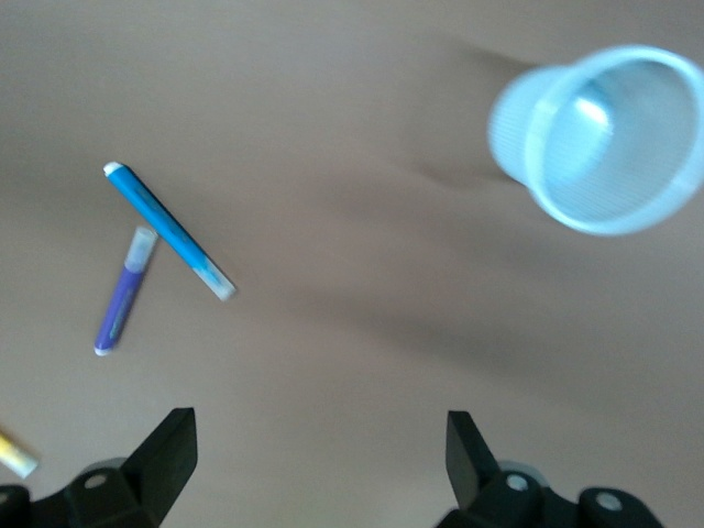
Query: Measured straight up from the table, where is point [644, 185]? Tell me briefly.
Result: Its height is 0.074 m.
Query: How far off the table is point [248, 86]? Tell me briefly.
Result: Its height is 0.000 m.
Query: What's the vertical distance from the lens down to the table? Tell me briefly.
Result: The camera is at 0.317 m.
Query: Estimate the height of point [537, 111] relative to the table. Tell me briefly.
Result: Its height is 0.091 m.
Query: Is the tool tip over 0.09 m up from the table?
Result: Yep
